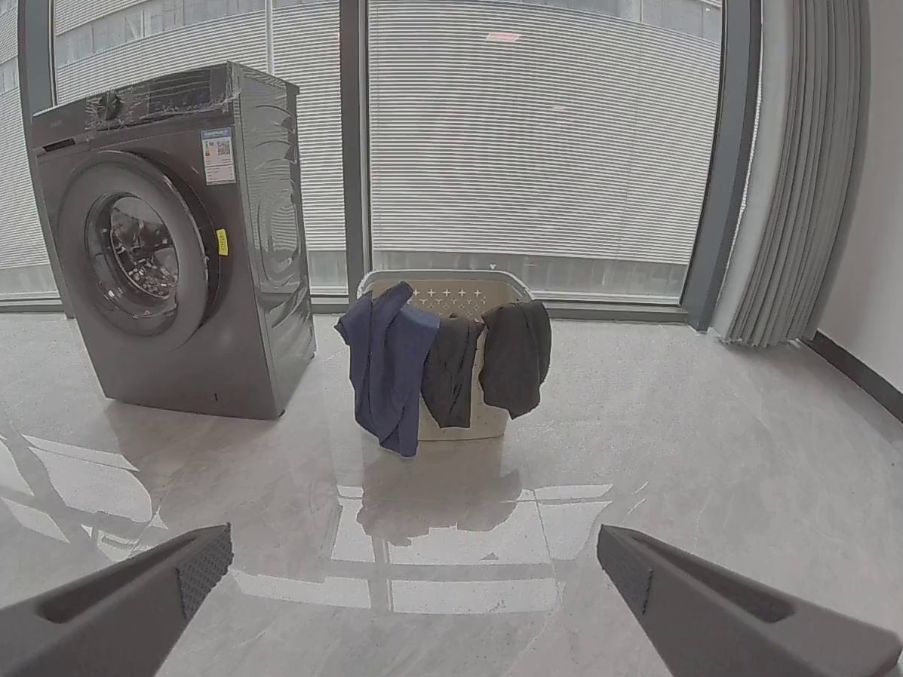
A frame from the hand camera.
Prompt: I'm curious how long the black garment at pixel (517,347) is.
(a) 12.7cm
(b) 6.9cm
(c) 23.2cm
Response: c

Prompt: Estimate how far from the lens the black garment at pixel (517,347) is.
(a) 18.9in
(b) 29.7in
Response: b

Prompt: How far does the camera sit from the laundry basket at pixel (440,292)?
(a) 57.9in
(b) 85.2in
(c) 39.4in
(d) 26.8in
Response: c

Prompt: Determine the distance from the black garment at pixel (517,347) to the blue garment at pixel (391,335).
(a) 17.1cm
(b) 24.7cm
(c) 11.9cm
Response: b

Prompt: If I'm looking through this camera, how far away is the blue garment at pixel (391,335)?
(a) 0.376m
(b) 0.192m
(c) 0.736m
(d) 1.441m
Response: c

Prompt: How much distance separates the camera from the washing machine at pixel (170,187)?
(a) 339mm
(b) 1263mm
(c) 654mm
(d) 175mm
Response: c

